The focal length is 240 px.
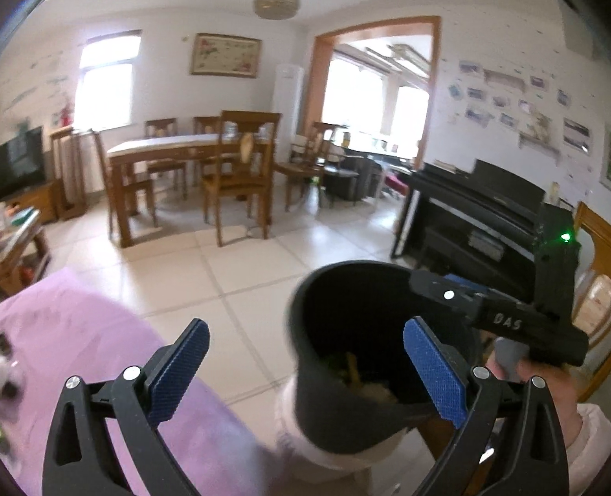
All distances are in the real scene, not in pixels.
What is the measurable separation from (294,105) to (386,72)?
90.94 inches

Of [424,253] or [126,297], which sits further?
[424,253]

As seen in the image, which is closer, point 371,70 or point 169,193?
point 169,193

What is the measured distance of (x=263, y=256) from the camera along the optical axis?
5.454 ft

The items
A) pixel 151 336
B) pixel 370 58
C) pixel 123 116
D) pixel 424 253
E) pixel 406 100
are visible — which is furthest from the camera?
pixel 406 100

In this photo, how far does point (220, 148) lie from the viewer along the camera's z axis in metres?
1.373

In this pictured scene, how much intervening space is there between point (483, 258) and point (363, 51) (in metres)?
3.378

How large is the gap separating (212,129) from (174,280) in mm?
2298

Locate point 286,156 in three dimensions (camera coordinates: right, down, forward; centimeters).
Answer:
(-25.5, -125.8, 315.3)

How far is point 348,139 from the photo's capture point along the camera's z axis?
280.6 centimetres

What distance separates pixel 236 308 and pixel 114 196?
1240 mm

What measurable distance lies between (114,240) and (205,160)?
143.6 cm

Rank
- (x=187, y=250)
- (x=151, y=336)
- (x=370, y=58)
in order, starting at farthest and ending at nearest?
(x=370, y=58) → (x=187, y=250) → (x=151, y=336)

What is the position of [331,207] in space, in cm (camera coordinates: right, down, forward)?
(30.0, -46.6, 273.6)

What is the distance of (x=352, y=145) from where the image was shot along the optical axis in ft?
9.575

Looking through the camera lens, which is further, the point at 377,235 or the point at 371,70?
the point at 371,70

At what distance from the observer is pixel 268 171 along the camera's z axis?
169.9 centimetres

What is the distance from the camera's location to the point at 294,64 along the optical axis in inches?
110.80

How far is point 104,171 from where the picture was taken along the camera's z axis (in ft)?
4.575

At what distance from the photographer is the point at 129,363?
0.555 ft

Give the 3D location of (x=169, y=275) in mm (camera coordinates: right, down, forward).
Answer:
(-838, 166, 1325)

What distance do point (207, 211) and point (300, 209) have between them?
961 mm

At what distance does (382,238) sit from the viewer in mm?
2195
